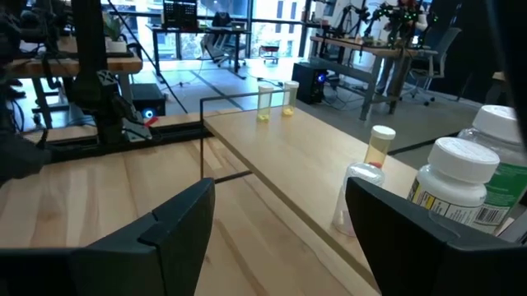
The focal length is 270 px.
> The gripper needs to line up with the white bottle @ [449, 190]; what side-to-side move does that take, in centimetres? Return JSON. Count right as positive.
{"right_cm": 12.9}
> How long is a straight line from the fingertips to the white cap @ [467, 161], in centimetres? Return JSON.
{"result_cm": 15.7}
> Figure out if the end effector must move up or down in its own image frame to point at the white bottle @ [449, 190]. Return JSON.
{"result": "down"}
